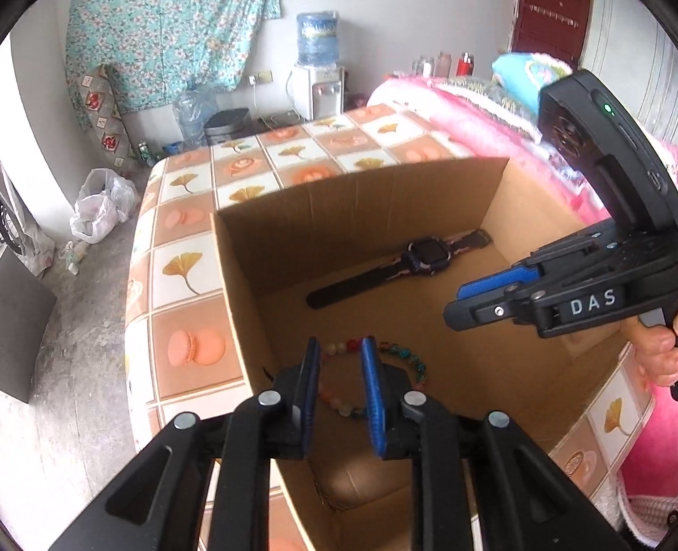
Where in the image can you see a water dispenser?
(317,87)

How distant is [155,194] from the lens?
1.225 ft

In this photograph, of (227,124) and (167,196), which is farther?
(227,124)

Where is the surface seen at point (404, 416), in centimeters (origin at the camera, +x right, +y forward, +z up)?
(2.0, 7.5, -4.3)

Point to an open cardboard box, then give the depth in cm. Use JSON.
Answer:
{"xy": [337, 212], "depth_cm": 22.3}

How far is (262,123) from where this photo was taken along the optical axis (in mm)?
1578

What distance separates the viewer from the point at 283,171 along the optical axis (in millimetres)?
404

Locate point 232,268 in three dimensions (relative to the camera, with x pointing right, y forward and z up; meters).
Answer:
(-0.075, 0.183, 0.005)

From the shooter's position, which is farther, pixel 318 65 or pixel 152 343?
pixel 318 65

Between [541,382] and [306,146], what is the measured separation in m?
0.49

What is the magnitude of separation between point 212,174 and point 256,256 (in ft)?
0.90

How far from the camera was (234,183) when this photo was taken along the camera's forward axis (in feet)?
1.26

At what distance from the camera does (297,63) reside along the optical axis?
1380 mm

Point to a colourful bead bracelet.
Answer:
[408, 360]

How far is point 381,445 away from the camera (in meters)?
0.07

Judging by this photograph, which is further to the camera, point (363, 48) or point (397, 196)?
point (363, 48)

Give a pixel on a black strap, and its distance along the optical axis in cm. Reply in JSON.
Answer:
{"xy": [422, 255], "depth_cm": 28.1}

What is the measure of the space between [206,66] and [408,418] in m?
1.87

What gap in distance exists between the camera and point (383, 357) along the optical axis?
0.23m

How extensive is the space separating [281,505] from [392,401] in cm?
17.2

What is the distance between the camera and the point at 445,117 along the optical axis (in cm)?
48.5
